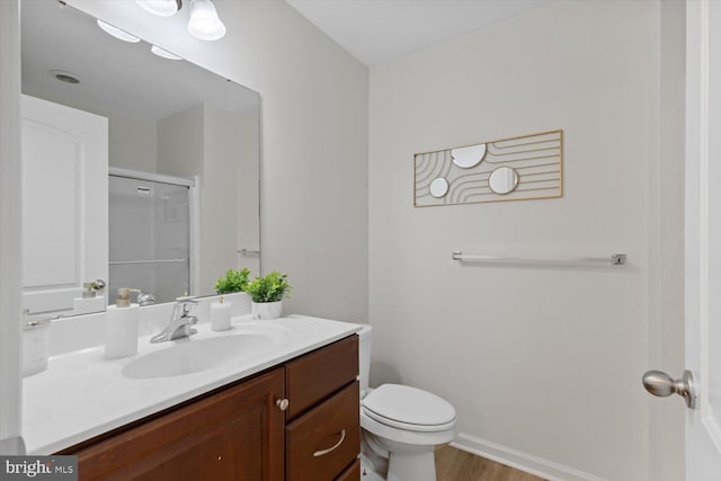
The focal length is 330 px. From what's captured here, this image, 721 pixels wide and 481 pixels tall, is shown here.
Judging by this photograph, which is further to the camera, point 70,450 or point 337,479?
point 337,479

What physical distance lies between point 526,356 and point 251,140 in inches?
69.7

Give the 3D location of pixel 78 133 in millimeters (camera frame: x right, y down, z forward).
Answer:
(-850, -322, 983)

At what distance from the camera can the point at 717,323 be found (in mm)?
441

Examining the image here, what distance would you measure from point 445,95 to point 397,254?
3.36 feet

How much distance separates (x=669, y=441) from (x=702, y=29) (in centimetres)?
157

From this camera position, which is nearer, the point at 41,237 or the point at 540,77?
the point at 41,237

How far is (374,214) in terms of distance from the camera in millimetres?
2262

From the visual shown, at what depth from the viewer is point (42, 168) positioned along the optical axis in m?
0.88

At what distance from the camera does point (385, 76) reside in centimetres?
221

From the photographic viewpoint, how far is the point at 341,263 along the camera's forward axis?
6.61 feet

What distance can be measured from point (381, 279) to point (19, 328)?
197 cm

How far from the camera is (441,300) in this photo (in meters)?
1.99

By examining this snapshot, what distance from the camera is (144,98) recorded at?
115cm

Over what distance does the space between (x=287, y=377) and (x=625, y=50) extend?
200 centimetres

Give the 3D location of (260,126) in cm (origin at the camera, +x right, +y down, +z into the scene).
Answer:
(-47, -53, 153)

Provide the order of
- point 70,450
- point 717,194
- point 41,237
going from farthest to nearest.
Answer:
point 41,237 > point 70,450 > point 717,194

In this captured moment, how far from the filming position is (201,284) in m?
1.29

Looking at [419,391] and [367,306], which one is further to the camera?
[367,306]

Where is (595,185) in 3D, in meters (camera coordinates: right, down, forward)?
(1.13, -0.27, 1.57)

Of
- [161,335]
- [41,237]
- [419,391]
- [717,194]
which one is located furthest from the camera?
[419,391]

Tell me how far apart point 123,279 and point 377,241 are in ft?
4.87

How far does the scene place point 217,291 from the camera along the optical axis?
135cm
